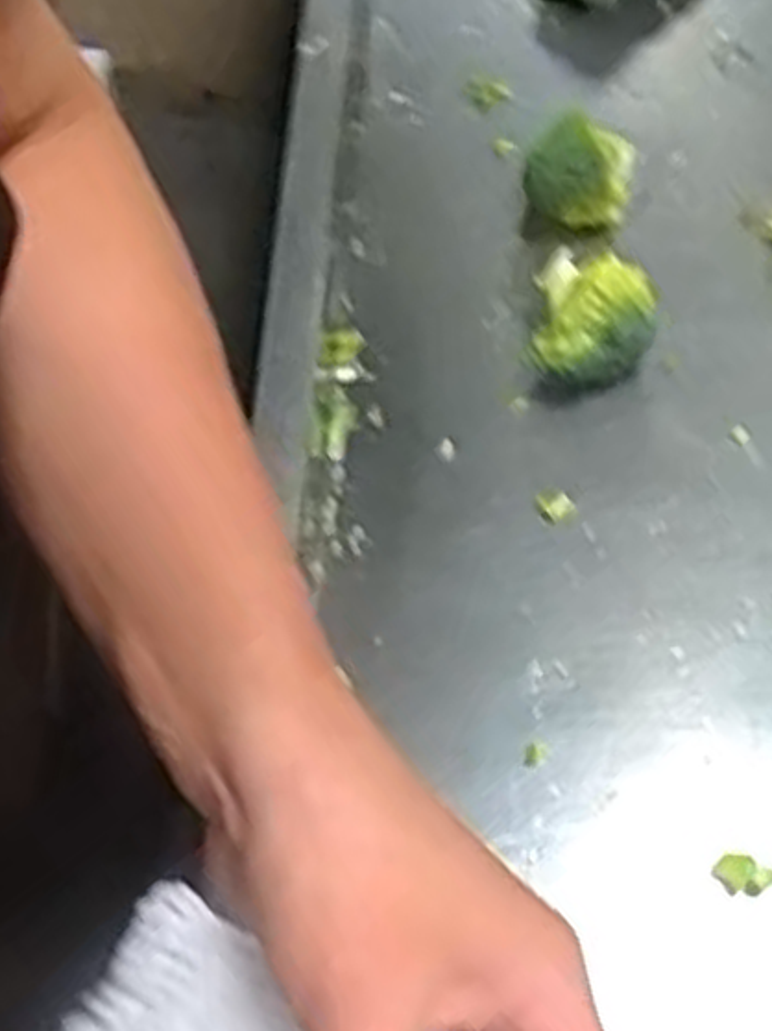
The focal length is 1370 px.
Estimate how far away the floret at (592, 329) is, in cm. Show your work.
Edges: (592, 255), (592, 390)
Real span ≈ 5.8 cm
Span in the image = 390 - 255 = 135 px
Depth = focal length · real span / span in the image = 1370 · 5.8 / 135 = 58.9 cm
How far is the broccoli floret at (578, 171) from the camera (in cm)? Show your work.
Edges: (578, 111), (578, 233)
Real span ≈ 5.7 cm
Span in the image = 233 - 111 = 122 px
Depth = focal length · real span / span in the image = 1370 · 5.7 / 122 = 64.0 cm
